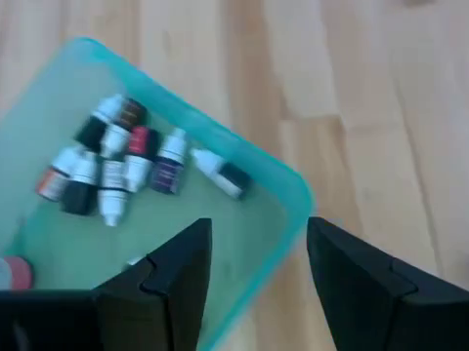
Prompt: Hauling the small dark bottle at (77,199) over to the white cap at (209,162), which side of the small dark bottle at (77,199) is the trailing side, right or left?
Response: left

Prompt: Tap the white cap at (209,162) on its left side, camera view. Does the white cap at (209,162) end up farther or closer, relative to the small dark bottle at (77,199)?
Response: farther

